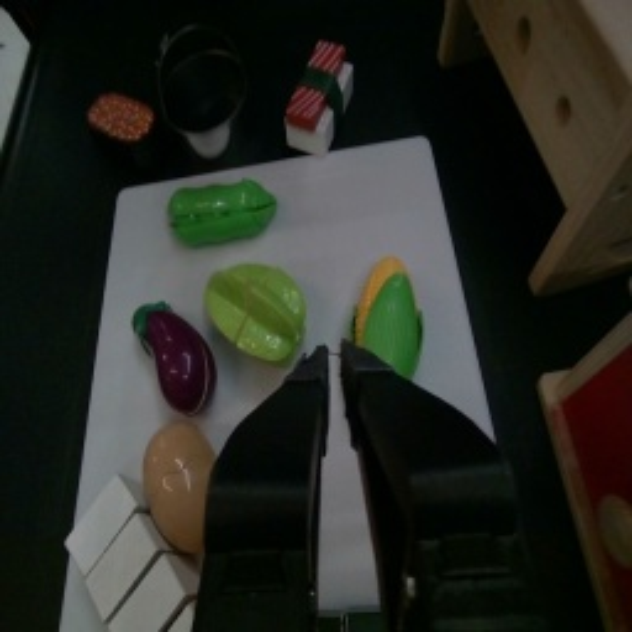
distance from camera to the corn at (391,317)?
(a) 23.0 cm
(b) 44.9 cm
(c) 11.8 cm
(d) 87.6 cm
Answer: a
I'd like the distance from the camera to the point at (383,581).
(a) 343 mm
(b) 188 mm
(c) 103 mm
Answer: c
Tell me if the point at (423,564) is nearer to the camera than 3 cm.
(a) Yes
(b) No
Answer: b
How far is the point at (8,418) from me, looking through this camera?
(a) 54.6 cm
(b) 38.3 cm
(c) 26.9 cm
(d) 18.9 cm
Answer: c
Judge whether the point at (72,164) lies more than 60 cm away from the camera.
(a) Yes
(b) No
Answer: b
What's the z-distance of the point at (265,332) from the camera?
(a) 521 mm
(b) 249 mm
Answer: b
